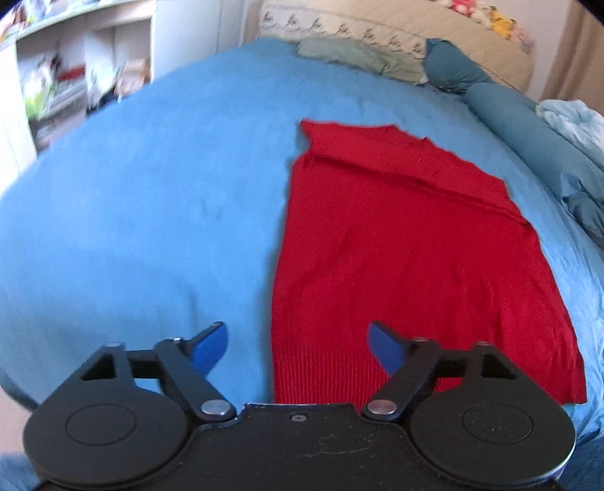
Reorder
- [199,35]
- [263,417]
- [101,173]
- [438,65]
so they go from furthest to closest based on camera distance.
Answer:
[438,65] → [199,35] → [101,173] → [263,417]

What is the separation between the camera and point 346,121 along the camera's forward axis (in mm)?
518

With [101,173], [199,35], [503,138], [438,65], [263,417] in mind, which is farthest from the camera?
[438,65]

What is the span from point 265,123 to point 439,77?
4.455ft

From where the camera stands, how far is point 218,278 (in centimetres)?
22.2

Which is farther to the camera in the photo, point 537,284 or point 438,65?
point 438,65

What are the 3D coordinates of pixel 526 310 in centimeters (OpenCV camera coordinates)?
(27.9, 5.8, 26.3)

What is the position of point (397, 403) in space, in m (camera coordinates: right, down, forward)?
(0.024, 0.035, 0.062)

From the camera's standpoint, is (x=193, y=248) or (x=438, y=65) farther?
(x=438, y=65)

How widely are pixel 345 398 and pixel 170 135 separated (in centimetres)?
41.9

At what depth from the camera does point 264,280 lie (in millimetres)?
229

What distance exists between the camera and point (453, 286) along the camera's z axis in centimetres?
26.1

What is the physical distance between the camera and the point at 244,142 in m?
0.383

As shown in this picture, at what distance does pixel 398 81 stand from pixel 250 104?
3.016 ft

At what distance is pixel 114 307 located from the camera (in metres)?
0.189

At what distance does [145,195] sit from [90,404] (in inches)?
10.85

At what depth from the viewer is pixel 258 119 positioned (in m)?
0.452

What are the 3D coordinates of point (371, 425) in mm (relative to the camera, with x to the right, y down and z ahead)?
(16, 37, 56)

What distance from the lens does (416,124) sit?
2.005ft

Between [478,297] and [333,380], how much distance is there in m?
0.192

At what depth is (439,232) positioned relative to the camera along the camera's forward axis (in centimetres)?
31.6

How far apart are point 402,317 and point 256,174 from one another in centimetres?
23.2

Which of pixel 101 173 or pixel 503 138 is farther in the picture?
pixel 503 138
